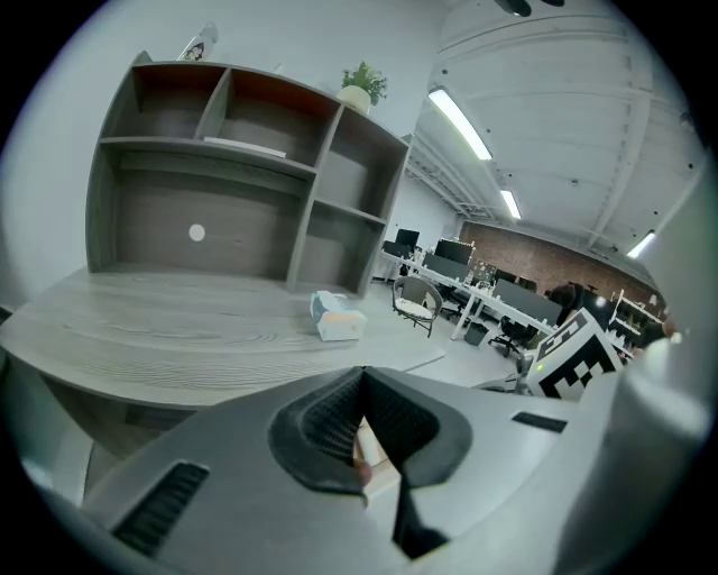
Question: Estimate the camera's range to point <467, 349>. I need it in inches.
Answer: 80.0 in

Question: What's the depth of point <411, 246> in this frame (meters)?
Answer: 3.079 m

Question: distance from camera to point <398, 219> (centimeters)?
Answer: 375.8 cm

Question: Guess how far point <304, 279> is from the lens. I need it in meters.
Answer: 0.589 m

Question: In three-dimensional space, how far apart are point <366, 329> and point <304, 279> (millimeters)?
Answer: 314 mm

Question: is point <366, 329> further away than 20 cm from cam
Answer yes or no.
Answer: yes

